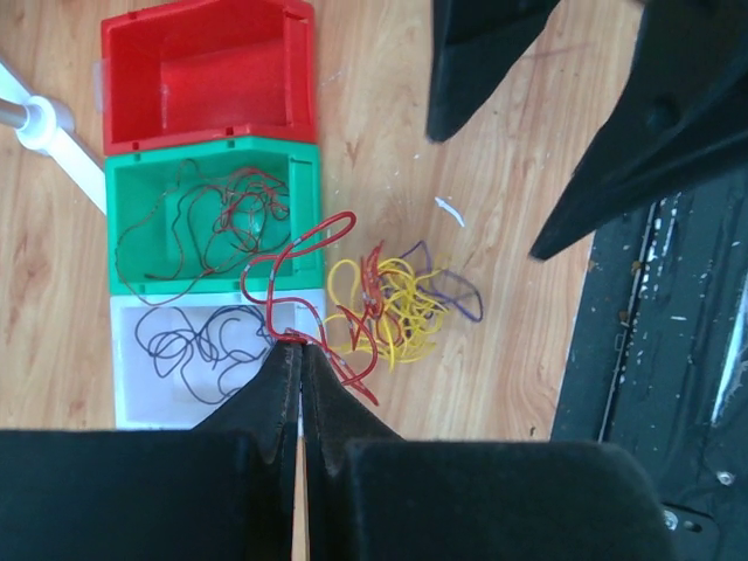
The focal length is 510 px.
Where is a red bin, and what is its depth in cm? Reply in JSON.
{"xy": [206, 59], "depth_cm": 48.6}
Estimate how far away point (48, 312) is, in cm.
56.2
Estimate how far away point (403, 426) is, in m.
0.44
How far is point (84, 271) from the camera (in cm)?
54.5
